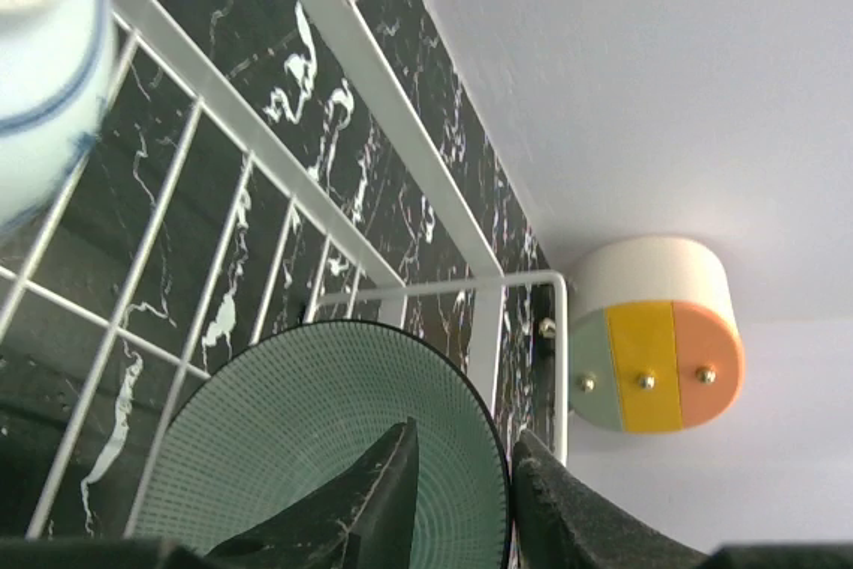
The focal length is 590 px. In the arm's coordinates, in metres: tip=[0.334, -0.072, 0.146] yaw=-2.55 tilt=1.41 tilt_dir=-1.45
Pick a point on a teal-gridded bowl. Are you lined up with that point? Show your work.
Teal-gridded bowl: at (291, 412)
Spot straight below the gripper: (460, 438)
Offset right in the image ≈ -0.009 m
Offset up in the image ≈ 0.008 m
Image right, in the arm's axes = (cos(yaw), sin(yaw)) = (cos(-2.55), sin(-2.55)) = (-0.830, -0.558)
Image up, in the arm's axes = (-sin(yaw), cos(yaw)) = (0.558, -0.830)
Move = offset right × image right + offset up × image up = -0.009 × (-0.830, -0.558) + 0.008 × (0.558, -0.830) = (0.012, -0.002) m
New position = tip + move = (0.334, -0.072) + (0.012, -0.002) = (0.346, -0.074) m
Distance to move = √(0.012² + (-0.002)²) = 0.012 m
Lined up (within 0.02 m)? 0.012 < 0.02, so yes
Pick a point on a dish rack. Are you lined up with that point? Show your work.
Dish rack: at (154, 33)
Spot straight below the gripper: (460, 438)
Offset right in the image ≈ -0.035 m
Offset up in the image ≈ 0.117 m
Image right, in the arm's axes = (cos(yaw), sin(yaw)) = (cos(-2.55), sin(-2.55)) = (-0.830, -0.558)
Image up, in the arm's axes = (-sin(yaw), cos(yaw)) = (0.558, -0.830)
Move = offset right × image right + offset up × image up = -0.035 × (-0.830, -0.558) + 0.117 × (0.558, -0.830) = (0.094, -0.078) m
New position = tip + move = (0.334, -0.072) + (0.094, -0.078) = (0.428, -0.150) m
Distance to move = √(0.094² + (-0.078)²) = 0.122 m
Lined up (within 0.02 m)? 0.122 ≥ 0.02, so no
